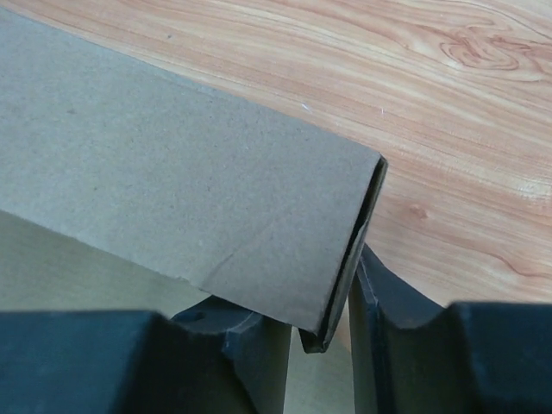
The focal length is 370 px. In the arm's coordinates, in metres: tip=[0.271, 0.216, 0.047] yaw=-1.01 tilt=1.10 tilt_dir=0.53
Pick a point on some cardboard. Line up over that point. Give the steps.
Cardboard: pixel (140, 161)
Spot straight below the gripper: (305, 249)
Gap right in the picture ≈ -0.041 m
Gap up in the picture ≈ 0.015 m
Picture right, in the arm's axes = (cos(yaw), sin(yaw)) = (cos(-1.01), sin(-1.01)) = (0.532, -0.847)
Picture up, in the arm's axes = (-sin(yaw), cos(yaw)) = (0.847, 0.532)
Move = gap right × picture right + gap up × picture up = -0.041 × (0.532, -0.847) + 0.015 × (0.847, 0.532) = (-0.009, 0.043) m
Goal = tip + move = (0.271, 0.216) + (-0.009, 0.043) = (0.262, 0.259) m
Distance to move = √((-0.009)² + 0.043²) = 0.044 m
Already lined up (within 0.02 m)? 0.044 ≥ 0.02, so no
